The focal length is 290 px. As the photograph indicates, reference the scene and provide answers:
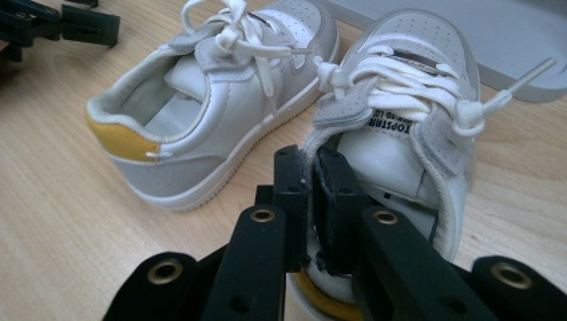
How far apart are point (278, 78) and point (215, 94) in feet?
0.13

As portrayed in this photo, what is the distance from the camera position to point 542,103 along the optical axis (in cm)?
17.1

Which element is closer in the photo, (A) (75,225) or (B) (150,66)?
(B) (150,66)

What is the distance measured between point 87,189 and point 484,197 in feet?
0.78

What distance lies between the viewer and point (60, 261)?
16.8 centimetres

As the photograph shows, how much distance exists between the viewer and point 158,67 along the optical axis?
149 millimetres

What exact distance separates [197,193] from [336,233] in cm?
9.7

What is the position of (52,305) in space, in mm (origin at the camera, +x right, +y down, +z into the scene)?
(-126, 79, 158)

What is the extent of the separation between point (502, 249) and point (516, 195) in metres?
0.03

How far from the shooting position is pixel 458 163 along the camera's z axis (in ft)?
0.29

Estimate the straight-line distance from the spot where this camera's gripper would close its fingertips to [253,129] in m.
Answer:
0.06

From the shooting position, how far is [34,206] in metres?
0.19

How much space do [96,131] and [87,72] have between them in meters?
0.16

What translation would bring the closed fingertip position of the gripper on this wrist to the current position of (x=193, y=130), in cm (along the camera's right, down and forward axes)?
(-4.8, -2.2, 1.4)

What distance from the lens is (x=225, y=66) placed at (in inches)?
5.06

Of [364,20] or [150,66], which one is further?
[364,20]

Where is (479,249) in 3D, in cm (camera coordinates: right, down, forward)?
(9.7, 4.4, 14.2)

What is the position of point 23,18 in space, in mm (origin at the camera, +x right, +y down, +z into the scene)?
(-167, -93, 187)

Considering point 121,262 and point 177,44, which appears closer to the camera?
point 177,44

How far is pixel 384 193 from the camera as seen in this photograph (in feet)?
0.33

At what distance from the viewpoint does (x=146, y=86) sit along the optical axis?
153 mm

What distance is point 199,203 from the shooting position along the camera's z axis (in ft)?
0.54

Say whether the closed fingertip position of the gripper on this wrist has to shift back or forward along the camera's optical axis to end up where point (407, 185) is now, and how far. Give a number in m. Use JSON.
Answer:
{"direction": "back", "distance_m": 0.019}

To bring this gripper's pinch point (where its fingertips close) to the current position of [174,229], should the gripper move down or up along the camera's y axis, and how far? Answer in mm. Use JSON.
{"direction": "down", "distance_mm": 31}

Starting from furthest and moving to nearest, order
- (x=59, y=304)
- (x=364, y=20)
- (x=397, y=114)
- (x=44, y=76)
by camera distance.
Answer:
1. (x=44, y=76)
2. (x=364, y=20)
3. (x=59, y=304)
4. (x=397, y=114)

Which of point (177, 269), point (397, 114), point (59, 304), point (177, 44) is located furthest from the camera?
point (59, 304)

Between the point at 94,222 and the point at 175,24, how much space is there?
17.1 cm
